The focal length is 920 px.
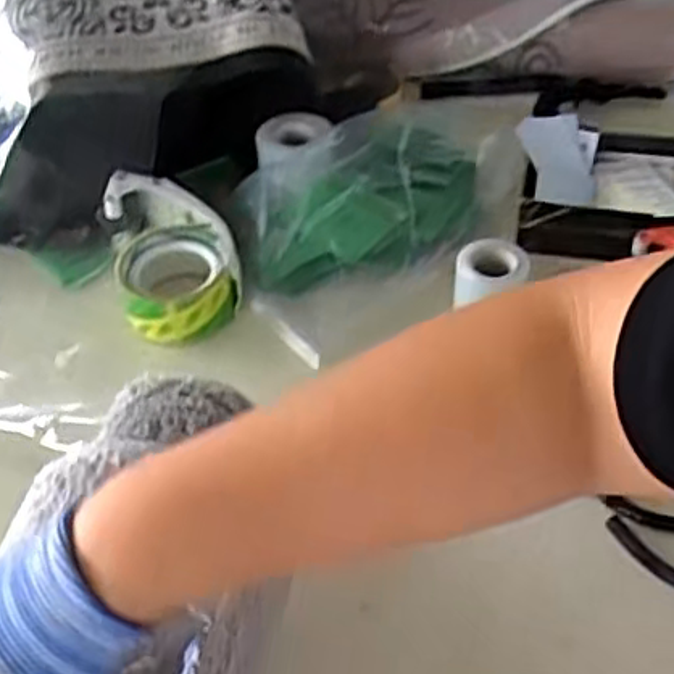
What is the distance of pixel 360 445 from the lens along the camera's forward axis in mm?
347

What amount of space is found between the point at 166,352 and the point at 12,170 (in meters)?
0.190

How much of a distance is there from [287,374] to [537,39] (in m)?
0.402

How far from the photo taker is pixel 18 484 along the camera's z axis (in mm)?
618

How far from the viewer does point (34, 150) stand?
716 millimetres

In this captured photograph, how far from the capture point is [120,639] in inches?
13.13

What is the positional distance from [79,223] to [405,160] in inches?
10.63

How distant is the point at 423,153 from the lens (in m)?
0.782

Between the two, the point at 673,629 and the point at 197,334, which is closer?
the point at 673,629

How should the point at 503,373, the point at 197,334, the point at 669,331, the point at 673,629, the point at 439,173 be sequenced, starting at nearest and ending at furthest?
the point at 669,331, the point at 503,373, the point at 673,629, the point at 197,334, the point at 439,173

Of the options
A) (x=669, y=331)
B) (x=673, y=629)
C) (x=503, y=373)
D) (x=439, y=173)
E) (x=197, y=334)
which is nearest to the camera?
(x=669, y=331)

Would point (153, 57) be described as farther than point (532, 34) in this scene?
No

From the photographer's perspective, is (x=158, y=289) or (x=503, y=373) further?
(x=158, y=289)

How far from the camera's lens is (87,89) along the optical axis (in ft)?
2.239

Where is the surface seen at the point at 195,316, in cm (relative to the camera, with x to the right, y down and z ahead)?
(-10.4, -1.5, 68.1)

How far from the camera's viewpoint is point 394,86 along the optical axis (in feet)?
2.924

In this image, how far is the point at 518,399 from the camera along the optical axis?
0.348 meters

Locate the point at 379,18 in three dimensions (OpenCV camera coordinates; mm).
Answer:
(39, -287, 829)

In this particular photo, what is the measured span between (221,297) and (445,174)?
226 millimetres

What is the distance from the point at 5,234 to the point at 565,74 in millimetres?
511

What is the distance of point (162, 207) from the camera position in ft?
2.416

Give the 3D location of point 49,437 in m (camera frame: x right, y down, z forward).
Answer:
(-0.194, 0.068, 0.622)

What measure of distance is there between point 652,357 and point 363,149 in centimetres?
47.7
